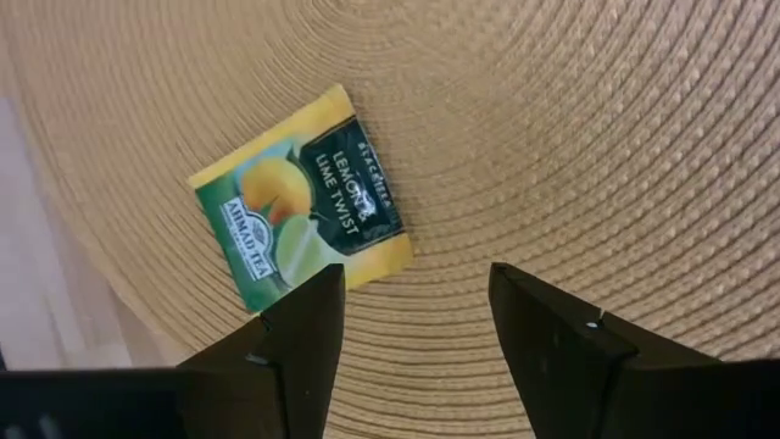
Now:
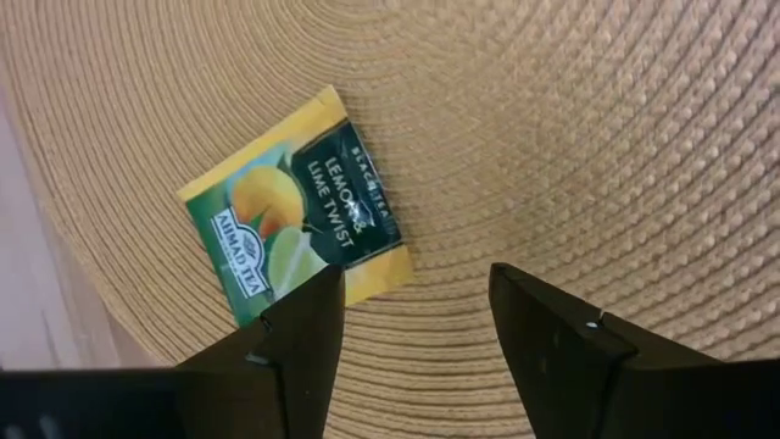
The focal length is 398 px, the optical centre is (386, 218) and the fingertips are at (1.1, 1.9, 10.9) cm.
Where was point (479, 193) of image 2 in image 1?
[474, 187]
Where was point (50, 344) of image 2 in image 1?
[52, 327]
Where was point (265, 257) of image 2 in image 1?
[273, 243]
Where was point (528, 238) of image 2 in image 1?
[517, 228]
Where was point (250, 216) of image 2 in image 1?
[260, 204]
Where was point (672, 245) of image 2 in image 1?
[640, 237]
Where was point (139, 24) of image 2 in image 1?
[148, 21]
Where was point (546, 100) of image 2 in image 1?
[536, 105]
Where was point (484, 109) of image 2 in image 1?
[480, 111]
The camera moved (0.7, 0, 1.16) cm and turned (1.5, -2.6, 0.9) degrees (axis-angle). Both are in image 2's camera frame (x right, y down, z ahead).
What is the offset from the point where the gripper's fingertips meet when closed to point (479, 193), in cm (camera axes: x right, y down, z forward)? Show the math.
In image 1: (474, 187)
Lens distortion: small
Corrected for the turn = (474, 187) rotated by (-1.5, 2.6, -0.9) degrees = (493, 196)
Disparity in x = 493 − 479 = 14 px
Pixels from centre = 493 − 386 = 107 px
Depth = (focal length × move right − pixels from centre × move ahead) / disparity = (398 × 0.7 − 107 × 1.16) / 14 = (278.6 − 124.12) / 14 = 154.48 / 14 = 11.0 cm
Right of the camera = (x − centre x) × depth / focal length = (479 − 386) × 11.0 / 398 = 2.6 cm
Down from the camera = (y − centre y) × depth / focal length = (193 − 218) × 11.0 / 398 = -0.7 cm
From the fingertips = (right, down, depth) − fingertips = (2.6, -0.7, 11.0) − (1.1, 1.9, 10.9) = (1.5, -2.6, 0.1) cm
Between the fingers? no
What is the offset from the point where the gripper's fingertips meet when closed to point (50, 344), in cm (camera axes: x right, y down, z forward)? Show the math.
In image 1: (52, 327)
Lens distortion: small
Corrected for the turn = (52, 327) rotated by (-1.5, 2.6, -0.9) degrees = (81, 339)
Disparity in x = 81 − 50 = 31 px
Pixels from centre = 81 − 386 = -305 px
Depth = (focal length × move right − pixels from centre × move ahead) / disparity = (398 × 0.7 − (-305) × 1.16) / 31 = (278.6 − (-353.8)) / 31 = 632.4 / 31 = 20.4 cm
Right of the camera ≈ -17.5 cm
Down from the camera ≈ 6.5 cm
From the fingertips = (right, down, depth) − fingertips = (-17.5, 6.5, 20.4) − (1.1, 1.9, 10.9) = (-18.6, 4.6, 9.5) cm
Between the fingers? no
